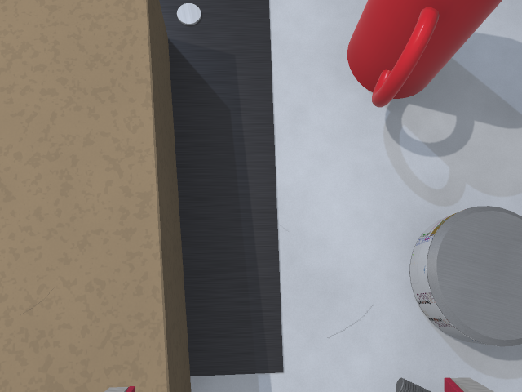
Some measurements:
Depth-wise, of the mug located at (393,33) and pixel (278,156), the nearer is the mug located at (393,33).
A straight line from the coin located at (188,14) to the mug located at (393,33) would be 6.1 inches long.
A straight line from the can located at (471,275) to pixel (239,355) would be 5.9 inches long.
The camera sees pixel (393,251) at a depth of 11.8 inches.
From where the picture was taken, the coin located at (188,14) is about 13.0 inches away.
